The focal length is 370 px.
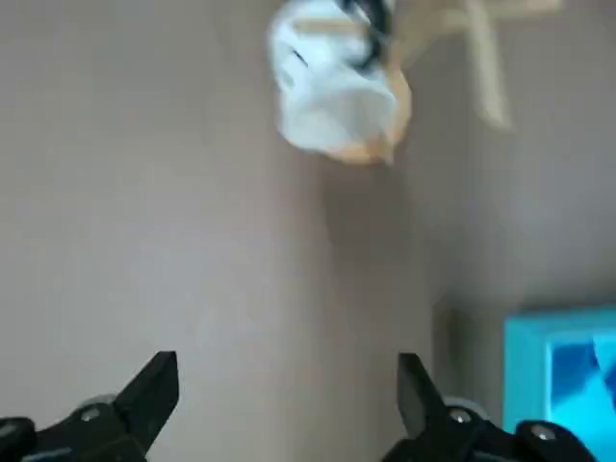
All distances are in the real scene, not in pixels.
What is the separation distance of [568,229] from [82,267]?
66.9 cm

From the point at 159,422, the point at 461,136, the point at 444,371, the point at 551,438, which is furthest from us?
the point at 444,371

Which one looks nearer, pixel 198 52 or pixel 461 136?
pixel 198 52

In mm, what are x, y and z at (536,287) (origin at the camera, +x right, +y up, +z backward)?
(330, -74, -539)

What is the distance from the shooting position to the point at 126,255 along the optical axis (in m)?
0.479

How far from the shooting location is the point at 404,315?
1.723ft

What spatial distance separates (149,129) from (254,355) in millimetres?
325

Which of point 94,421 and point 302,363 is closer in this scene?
point 94,421

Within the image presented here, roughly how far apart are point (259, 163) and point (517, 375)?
17.69 inches

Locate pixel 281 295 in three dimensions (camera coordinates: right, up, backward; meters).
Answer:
(-0.038, -0.080, -0.505)

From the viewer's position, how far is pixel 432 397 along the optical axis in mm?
106

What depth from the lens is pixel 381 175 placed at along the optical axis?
0.500 meters

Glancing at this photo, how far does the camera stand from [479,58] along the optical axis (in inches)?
19.49

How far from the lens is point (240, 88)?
0.469m

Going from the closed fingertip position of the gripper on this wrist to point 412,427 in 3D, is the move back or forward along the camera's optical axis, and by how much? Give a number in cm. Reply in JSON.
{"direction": "back", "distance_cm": 3.9}

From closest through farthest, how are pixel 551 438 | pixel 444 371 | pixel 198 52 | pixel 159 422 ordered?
1. pixel 551 438
2. pixel 159 422
3. pixel 198 52
4. pixel 444 371

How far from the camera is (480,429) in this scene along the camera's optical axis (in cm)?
9.0

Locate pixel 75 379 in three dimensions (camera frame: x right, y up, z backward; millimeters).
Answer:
(-310, -190, -490)

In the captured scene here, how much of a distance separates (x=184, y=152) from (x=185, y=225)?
9.3 centimetres

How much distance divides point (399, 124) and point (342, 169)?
0.097 metres

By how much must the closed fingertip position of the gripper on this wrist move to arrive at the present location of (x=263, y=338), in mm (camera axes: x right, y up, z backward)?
(-55, -88, -353)

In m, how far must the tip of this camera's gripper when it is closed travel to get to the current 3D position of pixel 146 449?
0.061

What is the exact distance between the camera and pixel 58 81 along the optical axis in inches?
17.62

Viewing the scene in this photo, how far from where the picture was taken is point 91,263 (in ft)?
1.560

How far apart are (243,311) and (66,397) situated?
25.9 centimetres

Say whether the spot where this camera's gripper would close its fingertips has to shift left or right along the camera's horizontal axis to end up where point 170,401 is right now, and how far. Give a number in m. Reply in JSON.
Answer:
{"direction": "left", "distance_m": 0.043}
